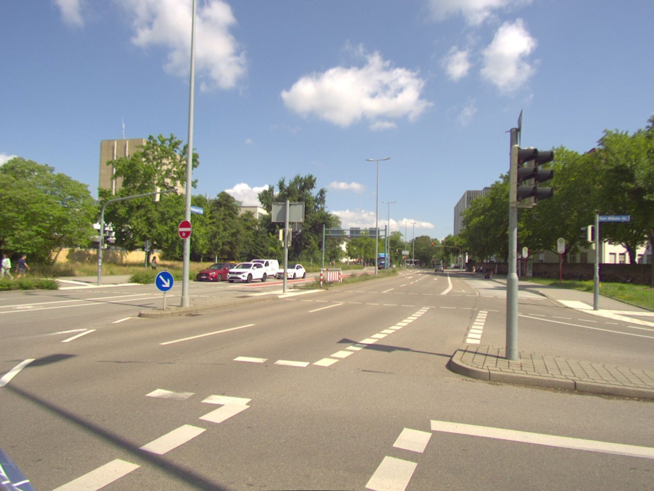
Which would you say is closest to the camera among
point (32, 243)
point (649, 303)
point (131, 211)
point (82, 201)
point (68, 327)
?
point (68, 327)

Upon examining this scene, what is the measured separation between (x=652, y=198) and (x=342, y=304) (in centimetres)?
2175

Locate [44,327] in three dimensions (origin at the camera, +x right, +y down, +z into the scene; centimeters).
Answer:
(-611, 173, 859)

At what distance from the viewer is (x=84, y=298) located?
1661 cm

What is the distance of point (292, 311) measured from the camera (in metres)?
12.5

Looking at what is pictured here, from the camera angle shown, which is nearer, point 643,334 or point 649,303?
point 643,334

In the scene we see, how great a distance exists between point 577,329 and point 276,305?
8921 mm

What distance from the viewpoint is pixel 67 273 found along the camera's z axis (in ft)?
98.5

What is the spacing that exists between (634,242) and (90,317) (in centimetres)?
5737

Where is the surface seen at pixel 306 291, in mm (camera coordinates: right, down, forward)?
(-1079, 2353, 21311)

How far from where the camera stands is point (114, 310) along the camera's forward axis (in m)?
12.7

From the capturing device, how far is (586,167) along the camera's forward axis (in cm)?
4906

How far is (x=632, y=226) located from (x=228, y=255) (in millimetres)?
50684

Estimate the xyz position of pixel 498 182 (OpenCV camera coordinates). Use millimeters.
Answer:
(31031, -11164, 75265)

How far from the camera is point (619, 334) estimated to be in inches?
406

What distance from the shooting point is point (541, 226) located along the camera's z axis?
52810 mm

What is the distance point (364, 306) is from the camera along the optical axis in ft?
46.7

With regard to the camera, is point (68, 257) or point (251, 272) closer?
point (251, 272)

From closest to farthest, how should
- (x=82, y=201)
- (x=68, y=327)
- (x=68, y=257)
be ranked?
1. (x=68, y=327)
2. (x=82, y=201)
3. (x=68, y=257)

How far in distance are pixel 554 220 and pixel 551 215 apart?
0.97 meters

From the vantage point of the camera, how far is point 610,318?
13508 mm

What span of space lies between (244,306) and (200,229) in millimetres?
37961

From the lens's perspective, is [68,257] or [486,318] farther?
[68,257]
